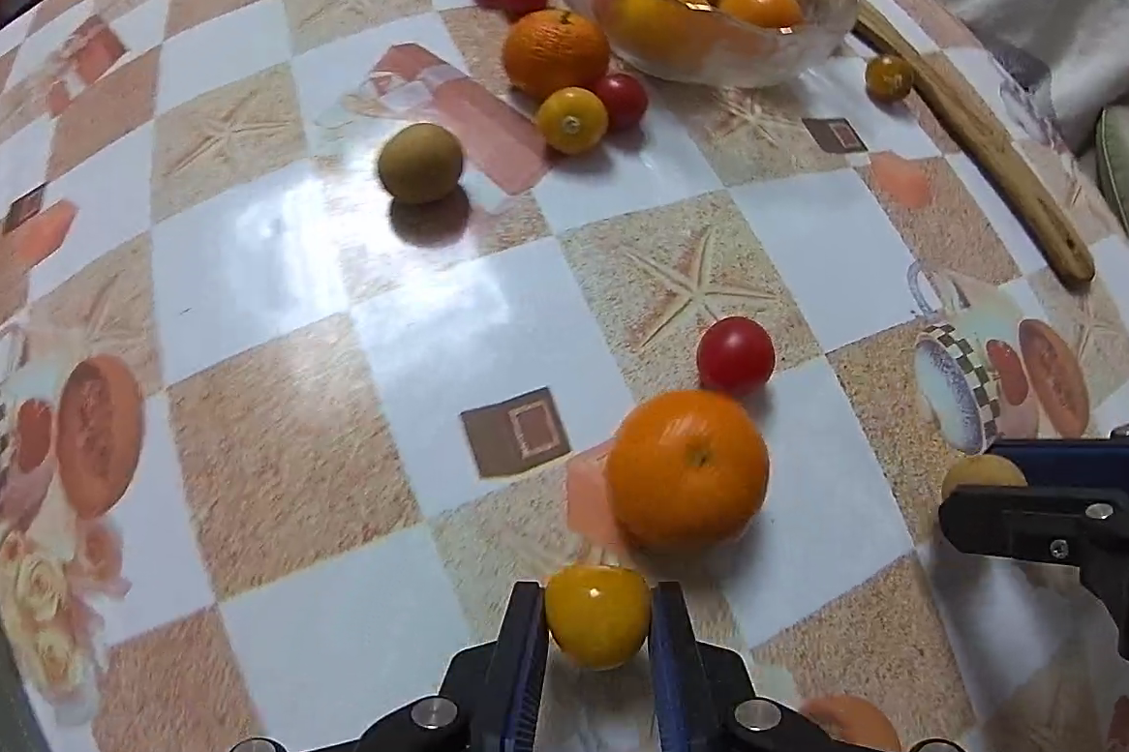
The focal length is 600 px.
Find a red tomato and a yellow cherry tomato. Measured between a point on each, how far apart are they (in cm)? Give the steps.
Red tomato: at (735, 355), depth ≈ 15.4 cm
Yellow cherry tomato: at (595, 608), depth ≈ 11.3 cm
Gap in the image plane ≈ 6.6 cm
Depth gap = 15.4 - 11.3 = 4.1 cm
Straight-line distance = √(gap in the image plane² + depth gap²) = √(6.6² + 4.1²) = 7.8 cm
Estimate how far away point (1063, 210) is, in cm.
21.6
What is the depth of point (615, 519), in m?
0.154
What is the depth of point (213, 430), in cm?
14.4
